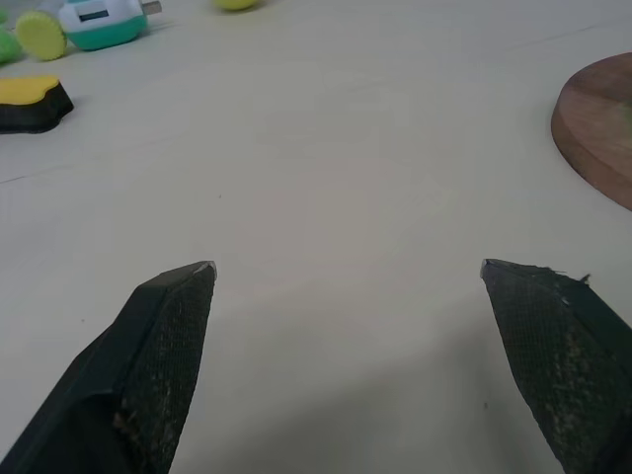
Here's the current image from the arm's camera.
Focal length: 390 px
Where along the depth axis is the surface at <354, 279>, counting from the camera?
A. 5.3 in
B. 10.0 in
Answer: A
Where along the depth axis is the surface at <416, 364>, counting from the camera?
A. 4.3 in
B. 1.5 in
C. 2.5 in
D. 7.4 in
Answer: A
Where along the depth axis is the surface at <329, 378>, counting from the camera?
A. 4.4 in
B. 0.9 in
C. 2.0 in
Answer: A
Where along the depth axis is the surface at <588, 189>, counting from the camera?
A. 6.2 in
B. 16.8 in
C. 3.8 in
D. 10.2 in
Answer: A
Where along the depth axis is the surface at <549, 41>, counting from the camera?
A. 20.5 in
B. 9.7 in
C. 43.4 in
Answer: B
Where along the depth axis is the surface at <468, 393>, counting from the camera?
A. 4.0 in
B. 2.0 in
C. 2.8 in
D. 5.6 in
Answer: A
